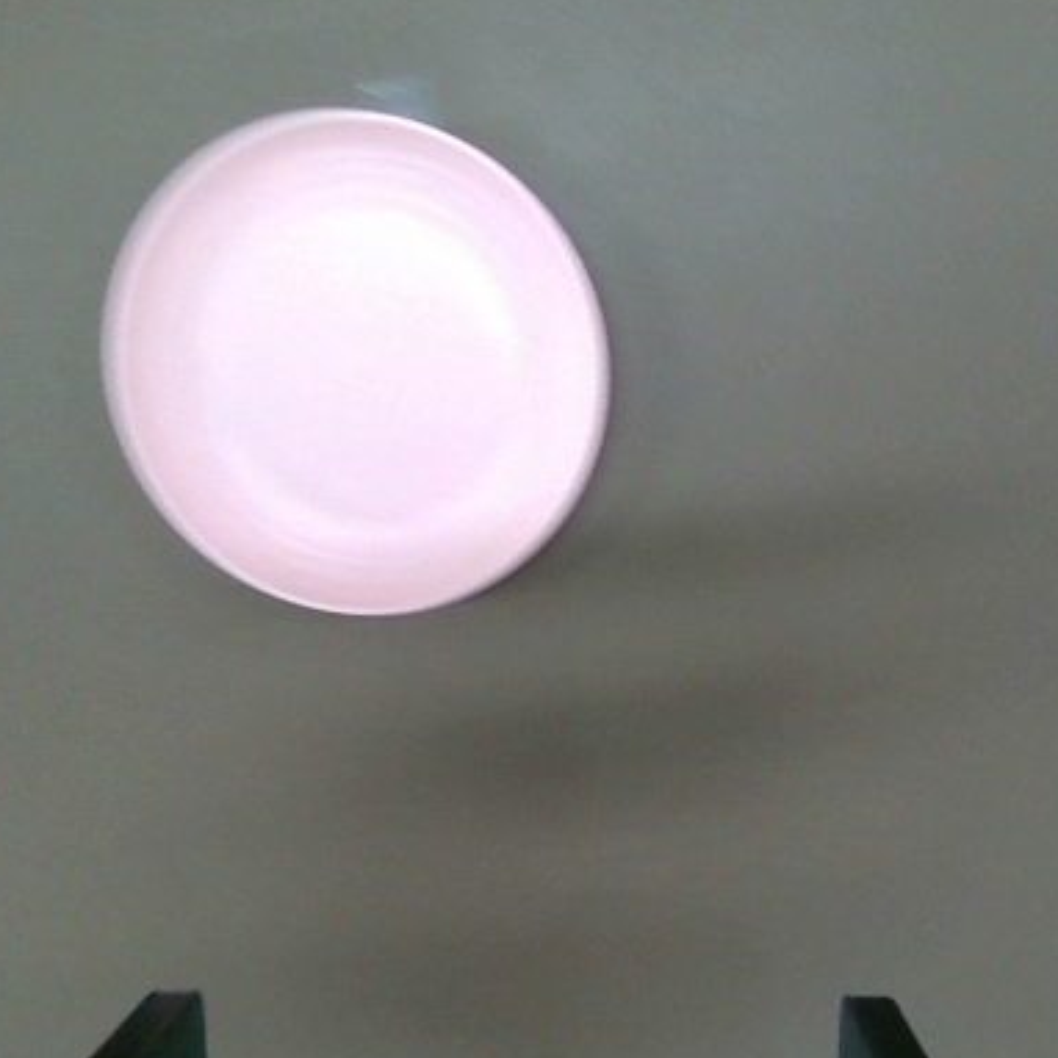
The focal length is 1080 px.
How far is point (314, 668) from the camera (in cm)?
49.0
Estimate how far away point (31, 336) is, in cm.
45.2
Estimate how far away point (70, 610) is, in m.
0.48
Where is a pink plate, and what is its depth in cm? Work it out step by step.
Position in the image: (358, 358)
Edge pixels: (103, 362), (605, 362)
Span in the image = 605 - 103 = 502 px
Physical span ~ 20.1 cm
Depth = focal length * physical span / span in the image = 1080 * 20.1 / 502 = 43.2 cm
